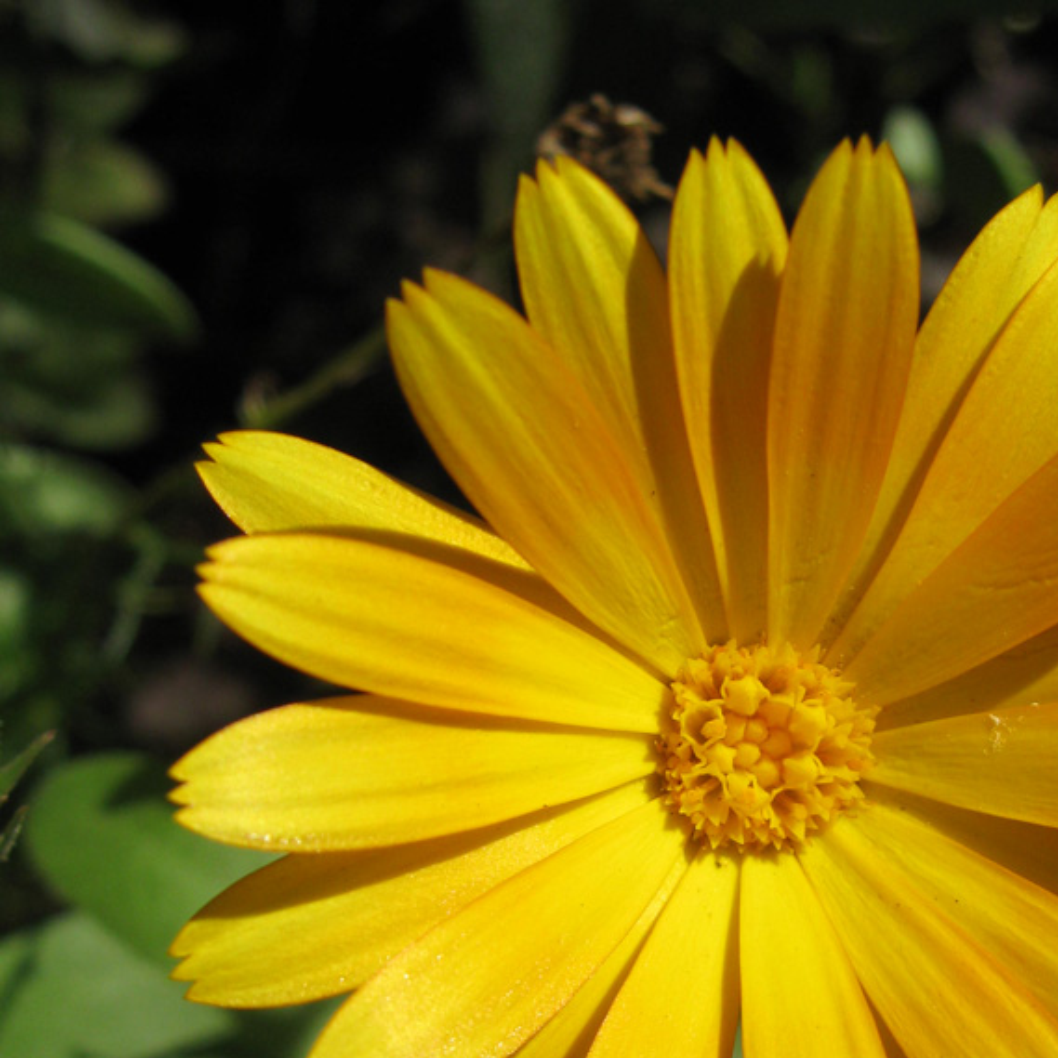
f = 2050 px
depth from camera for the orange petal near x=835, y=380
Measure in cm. 10.2cm.
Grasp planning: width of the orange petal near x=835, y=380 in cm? 0.7cm.
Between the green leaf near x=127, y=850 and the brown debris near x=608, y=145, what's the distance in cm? 4.7cm.
